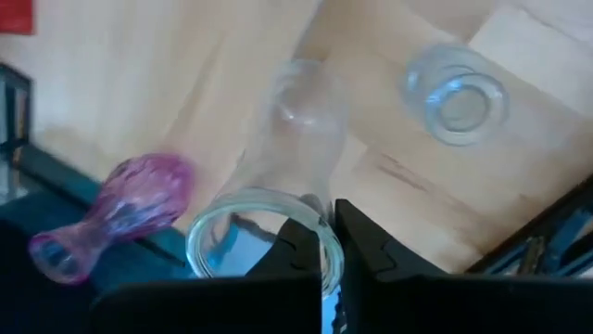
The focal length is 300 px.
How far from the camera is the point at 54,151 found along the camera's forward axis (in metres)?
0.30

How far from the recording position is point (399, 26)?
11.98 inches

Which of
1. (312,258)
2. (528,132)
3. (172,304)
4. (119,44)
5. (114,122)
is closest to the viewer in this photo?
(172,304)

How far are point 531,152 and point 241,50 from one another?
1.050 feet

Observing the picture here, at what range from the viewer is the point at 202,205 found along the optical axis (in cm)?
27.9

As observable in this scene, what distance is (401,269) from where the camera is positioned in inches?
2.37

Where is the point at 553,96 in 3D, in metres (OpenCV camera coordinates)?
(0.255, -0.069, 0.295)

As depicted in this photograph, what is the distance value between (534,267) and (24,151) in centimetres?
53.2

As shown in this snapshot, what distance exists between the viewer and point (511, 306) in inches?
1.38

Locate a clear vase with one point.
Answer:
(277, 159)

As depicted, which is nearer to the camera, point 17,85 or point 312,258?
point 312,258

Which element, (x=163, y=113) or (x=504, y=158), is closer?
(x=163, y=113)

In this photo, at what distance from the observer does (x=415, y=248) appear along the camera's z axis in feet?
1.36

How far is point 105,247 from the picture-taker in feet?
0.61

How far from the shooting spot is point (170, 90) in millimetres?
238

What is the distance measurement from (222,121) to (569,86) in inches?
12.92

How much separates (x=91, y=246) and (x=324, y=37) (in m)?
0.28

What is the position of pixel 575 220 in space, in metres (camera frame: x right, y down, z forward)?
(0.304, 0.058, 0.324)
